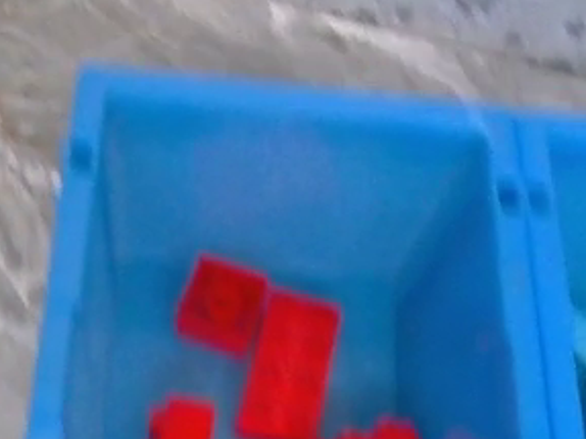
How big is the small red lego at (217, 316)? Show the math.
True span ≈ 3.5 cm
Edge pixels: (207, 344), (236, 266)
Apparent span = √((236 − 207)² + (344 − 266)²) = 83 px
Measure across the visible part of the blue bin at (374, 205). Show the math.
True span ≈ 14.9 cm
Edge pixels: (44, 326), (539, 355)
Apparent span = √((539 − 44)² + (355 − 326)²) = 496 px
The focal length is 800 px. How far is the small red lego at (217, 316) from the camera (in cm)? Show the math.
Depth = focal length × true span / apparent span = 800 × 3.5 / 83 = 33.7 cm
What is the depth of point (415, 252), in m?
0.34
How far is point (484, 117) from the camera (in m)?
0.28
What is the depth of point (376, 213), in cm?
32.4
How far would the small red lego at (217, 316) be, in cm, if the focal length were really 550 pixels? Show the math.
Depth = focal length × true span / apparent span = 550 × 3.5 / 83 = 23.2 cm
